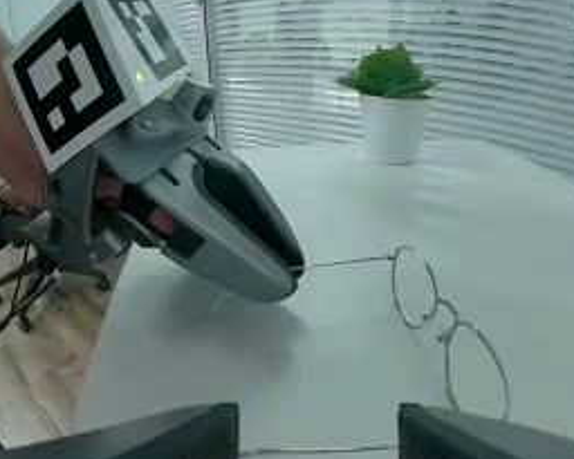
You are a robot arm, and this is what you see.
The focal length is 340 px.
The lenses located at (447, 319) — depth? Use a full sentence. The lenses located at (447, 319) has a depth from the camera of 21.7 cm.
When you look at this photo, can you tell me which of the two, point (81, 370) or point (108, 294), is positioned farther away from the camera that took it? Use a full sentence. Comparing point (108, 294) and point (81, 370), the more distant object is point (108, 294).
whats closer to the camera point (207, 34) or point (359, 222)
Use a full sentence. Looking at point (207, 34) and point (359, 222), what sits nearer the lens is point (359, 222).
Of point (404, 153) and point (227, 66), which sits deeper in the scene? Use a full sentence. Of point (404, 153) and point (227, 66), the more distant from the viewpoint is point (227, 66).
